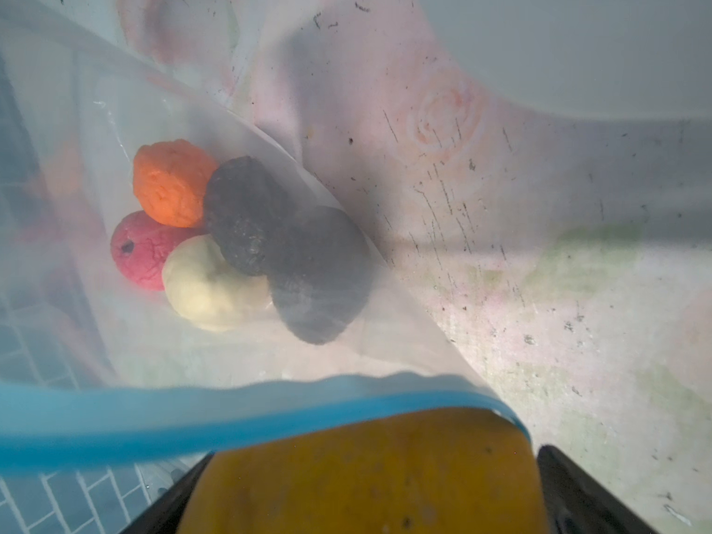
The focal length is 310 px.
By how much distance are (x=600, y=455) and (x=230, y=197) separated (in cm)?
25.9

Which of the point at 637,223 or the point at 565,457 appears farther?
the point at 637,223

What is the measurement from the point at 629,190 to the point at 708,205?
2.5 cm

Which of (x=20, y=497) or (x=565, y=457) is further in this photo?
(x=20, y=497)

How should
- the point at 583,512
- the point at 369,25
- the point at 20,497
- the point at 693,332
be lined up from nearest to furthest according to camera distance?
the point at 583,512 → the point at 693,332 → the point at 369,25 → the point at 20,497

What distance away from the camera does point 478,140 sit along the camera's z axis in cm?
15.0

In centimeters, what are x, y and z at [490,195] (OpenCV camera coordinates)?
(6.6, -3.2, 15.2)

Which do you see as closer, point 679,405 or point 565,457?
point 565,457

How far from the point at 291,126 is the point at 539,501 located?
0.716ft

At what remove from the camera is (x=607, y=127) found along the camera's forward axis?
0.397ft

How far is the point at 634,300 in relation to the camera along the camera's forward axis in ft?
0.414

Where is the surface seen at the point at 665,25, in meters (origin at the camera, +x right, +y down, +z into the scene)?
(0.107, -0.079, 0.106)

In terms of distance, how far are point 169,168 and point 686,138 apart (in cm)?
27.2

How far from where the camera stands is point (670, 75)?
0.108 metres

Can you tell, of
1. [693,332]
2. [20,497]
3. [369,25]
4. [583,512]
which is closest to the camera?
[583,512]

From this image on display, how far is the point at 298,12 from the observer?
0.193m

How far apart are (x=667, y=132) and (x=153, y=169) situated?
0.275 metres

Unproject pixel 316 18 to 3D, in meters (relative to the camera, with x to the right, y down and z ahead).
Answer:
(-0.021, -0.130, 0.187)

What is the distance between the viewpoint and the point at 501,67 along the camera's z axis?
0.138 meters

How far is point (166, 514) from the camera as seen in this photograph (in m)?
0.070

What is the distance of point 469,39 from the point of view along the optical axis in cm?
14.4

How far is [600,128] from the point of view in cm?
12.2
